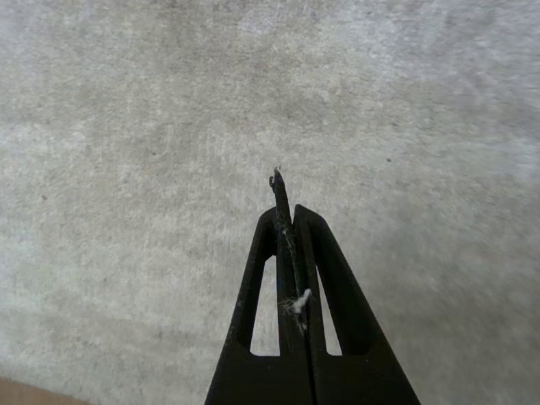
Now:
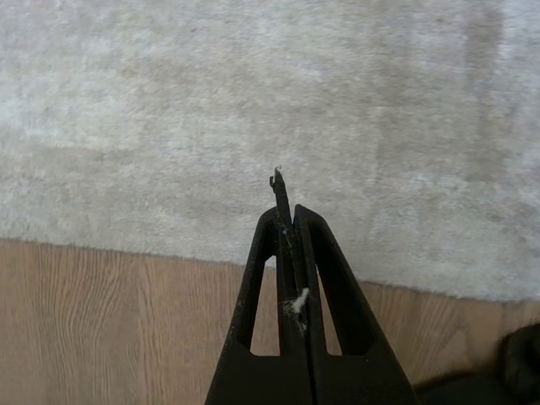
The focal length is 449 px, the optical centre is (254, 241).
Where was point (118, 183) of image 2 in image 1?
[176, 363]
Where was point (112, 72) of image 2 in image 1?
[177, 252]
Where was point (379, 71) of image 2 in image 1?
[522, 288]
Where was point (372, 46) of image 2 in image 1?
[515, 257]
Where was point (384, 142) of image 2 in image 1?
[521, 371]
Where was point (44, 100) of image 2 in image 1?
[103, 271]
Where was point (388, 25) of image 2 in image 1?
out of view
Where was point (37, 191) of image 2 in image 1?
[91, 356]
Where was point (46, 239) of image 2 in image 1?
[98, 402]
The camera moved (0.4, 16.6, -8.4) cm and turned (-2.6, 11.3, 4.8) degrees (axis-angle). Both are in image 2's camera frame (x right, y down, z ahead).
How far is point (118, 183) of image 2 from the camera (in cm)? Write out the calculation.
Same point in image 1: (176, 363)
Lens distortion: small
With the camera's turn undone = (176, 363) rotated by (2.6, -11.3, -4.8) degrees = (92, 357)
Shift in y = 357 - 183 = 174 px
Pixels from centre = 357 - 241 = 116 px
Depth = (focal length * move down - pixels from centre * move ahead) / shift = (449 * 16.6 - 116 * (-8.4)) / 174 = (7453.4 - (-974.4)) / 174 = 8427.8 / 174 = 48.4 cm
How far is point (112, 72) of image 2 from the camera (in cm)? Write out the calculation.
Same point in image 1: (177, 252)
Lens distortion: small
With the camera's turn undone = (177, 252) rotated by (2.6, -11.3, -4.8) degrees = (82, 242)
Shift in y = 242 - 72 = 170 px
Pixels from centre = 242 - 241 = 1 px
Depth = (focal length * move down - pixels from centre * move ahead) / shift = (449 * 16.6 - 1 * (-8.4)) / 170 = (7453.4 - (-8.4)) / 170 = 7461.8 / 170 = 43.9 cm
